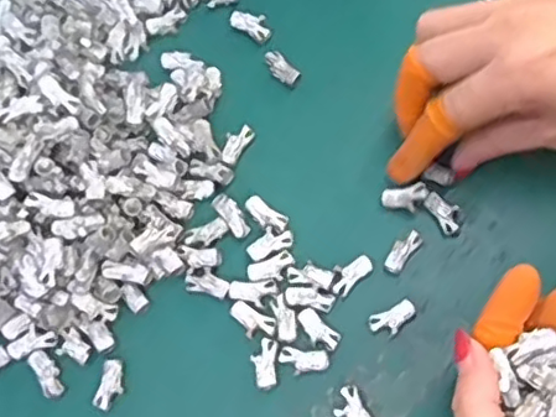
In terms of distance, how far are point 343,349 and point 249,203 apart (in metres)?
0.09

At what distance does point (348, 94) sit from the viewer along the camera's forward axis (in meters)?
0.38

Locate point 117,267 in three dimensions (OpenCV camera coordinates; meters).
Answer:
(-0.075, 0.028, 0.344)

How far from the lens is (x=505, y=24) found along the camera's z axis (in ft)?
0.96

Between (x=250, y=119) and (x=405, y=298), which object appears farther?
(x=250, y=119)

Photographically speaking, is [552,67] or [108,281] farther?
[108,281]

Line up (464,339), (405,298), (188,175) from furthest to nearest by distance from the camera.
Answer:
(188,175)
(405,298)
(464,339)

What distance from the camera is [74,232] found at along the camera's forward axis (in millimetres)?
339

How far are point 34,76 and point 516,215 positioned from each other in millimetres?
246

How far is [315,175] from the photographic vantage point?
360 mm

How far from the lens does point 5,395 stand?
34.4 cm

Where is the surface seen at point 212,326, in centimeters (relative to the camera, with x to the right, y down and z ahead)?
(-3.0, 5.6, 33.9)

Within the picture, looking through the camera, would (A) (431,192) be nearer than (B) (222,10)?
Yes

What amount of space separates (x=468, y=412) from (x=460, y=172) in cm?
12.8

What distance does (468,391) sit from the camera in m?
0.26

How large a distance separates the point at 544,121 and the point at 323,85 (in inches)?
4.79

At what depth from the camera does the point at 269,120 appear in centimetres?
37.2

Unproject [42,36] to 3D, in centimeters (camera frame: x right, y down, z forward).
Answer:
(-11.6, -8.6, 36.8)

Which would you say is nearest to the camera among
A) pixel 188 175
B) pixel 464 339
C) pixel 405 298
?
pixel 464 339

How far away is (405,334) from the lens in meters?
0.33

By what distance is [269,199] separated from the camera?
0.36 m

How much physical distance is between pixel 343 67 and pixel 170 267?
0.14 m

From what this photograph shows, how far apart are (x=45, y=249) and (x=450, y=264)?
0.19 m
